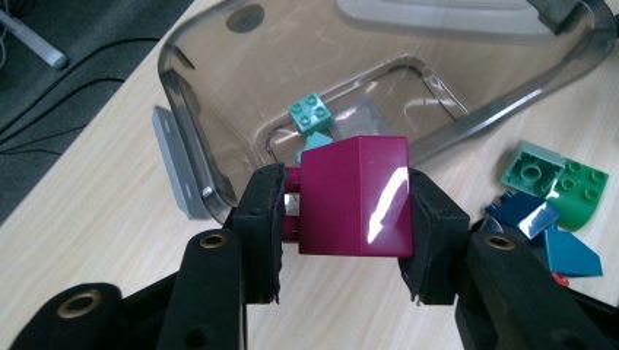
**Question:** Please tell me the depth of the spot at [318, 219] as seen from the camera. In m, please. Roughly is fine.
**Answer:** 0.10 metres

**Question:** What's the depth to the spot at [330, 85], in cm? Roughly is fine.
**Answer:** 33 centimetres

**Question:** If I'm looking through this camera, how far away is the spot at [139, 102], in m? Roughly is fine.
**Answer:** 0.37 metres

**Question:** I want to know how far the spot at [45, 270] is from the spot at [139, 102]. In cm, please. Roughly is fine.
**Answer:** 20 centimetres

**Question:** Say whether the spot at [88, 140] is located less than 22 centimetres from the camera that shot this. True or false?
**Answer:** false

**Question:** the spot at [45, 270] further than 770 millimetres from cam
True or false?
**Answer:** false

